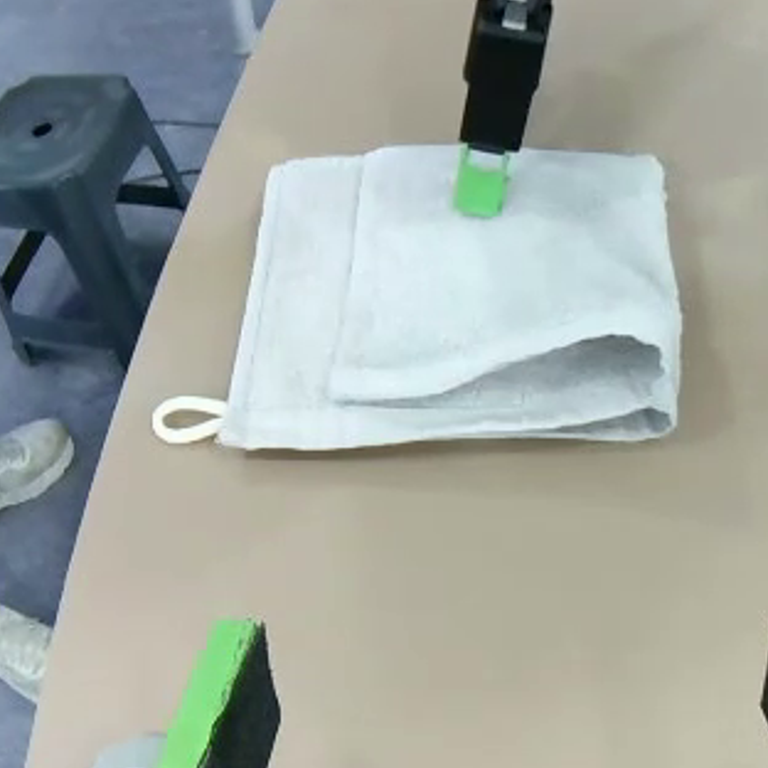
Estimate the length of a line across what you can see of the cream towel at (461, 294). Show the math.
Real size ≈ 20.5 cm
Endpoints: (250, 301), (676, 288)
Size in pixels = √((676 - 250)² + (301 - 288)²) = 426 px
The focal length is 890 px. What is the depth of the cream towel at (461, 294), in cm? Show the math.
Depth = focal length × real size / size in pixels = 890 × 20.5 / 426 = 42.8 cm
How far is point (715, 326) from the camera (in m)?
0.423
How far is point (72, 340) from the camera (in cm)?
139.6
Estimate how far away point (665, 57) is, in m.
0.546
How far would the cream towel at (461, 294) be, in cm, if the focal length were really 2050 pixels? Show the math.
Depth = focal length × real size / size in pixels = 2050 × 20.5 / 426 = 98.7 cm
